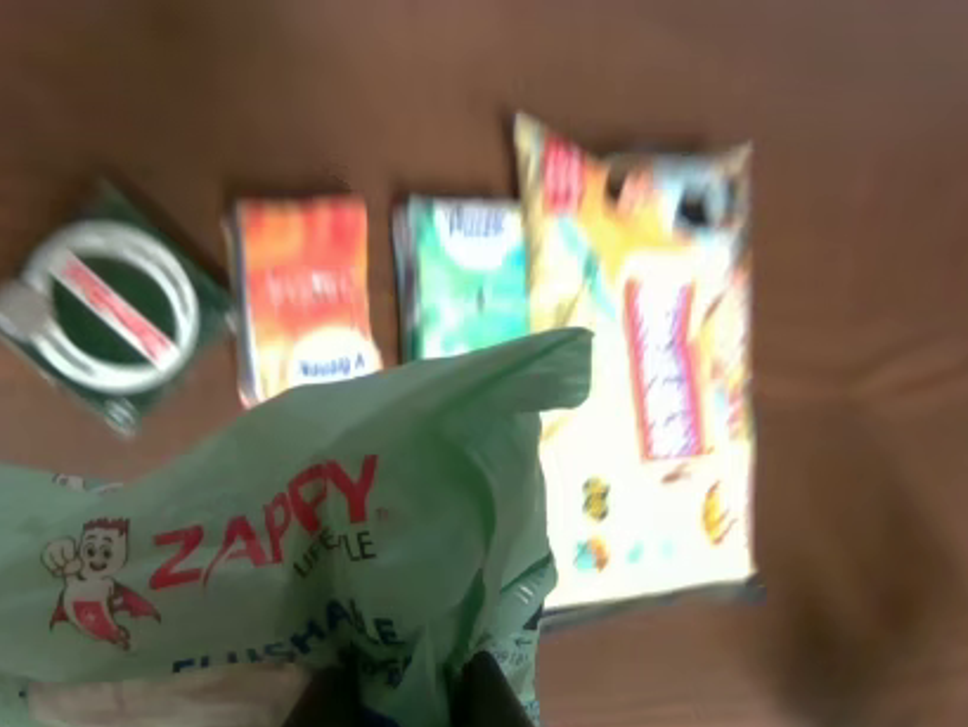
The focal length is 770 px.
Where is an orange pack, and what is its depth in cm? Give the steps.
Location: (297, 237)
Edge pixels: (243, 303), (365, 294)
Size in the image = sqrt((365 - 243)**2 + (303 - 294)**2) = 122 px
True size ~ 4.6 cm
Distance = focal length * true size / size in the image = 770 * 4.6 / 122 = 29.0 cm
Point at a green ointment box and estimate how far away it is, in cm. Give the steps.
Location: (112, 309)
Edge pixels: (39, 246), (180, 376)
Size in the image = sqrt((180 - 39)**2 + (376 - 246)**2) = 192 px
True size ~ 6.2 cm
Distance = focal length * true size / size in the image = 770 * 6.2 / 192 = 24.9 cm
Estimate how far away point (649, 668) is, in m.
0.381
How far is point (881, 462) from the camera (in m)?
0.450
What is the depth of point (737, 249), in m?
0.349
